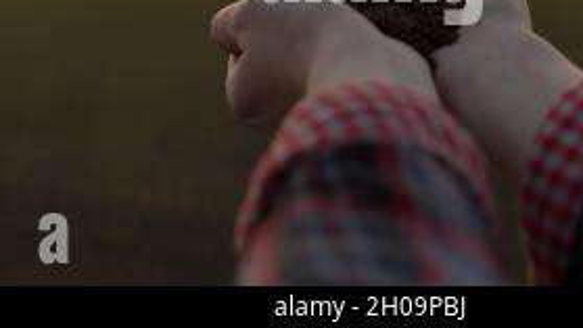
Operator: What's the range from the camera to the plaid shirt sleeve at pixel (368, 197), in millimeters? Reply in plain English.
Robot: The camera is 701mm from the plaid shirt sleeve at pixel (368, 197).
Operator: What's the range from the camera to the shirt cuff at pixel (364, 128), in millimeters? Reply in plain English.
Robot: The camera is 725mm from the shirt cuff at pixel (364, 128).
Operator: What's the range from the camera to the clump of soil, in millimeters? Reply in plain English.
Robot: The camera is 1105mm from the clump of soil.
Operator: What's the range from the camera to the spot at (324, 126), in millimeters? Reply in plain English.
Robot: The camera is 728mm from the spot at (324, 126).
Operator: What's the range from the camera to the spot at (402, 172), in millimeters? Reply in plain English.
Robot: The camera is 711mm from the spot at (402, 172).
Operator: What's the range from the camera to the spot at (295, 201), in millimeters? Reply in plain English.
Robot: The camera is 704mm from the spot at (295, 201).
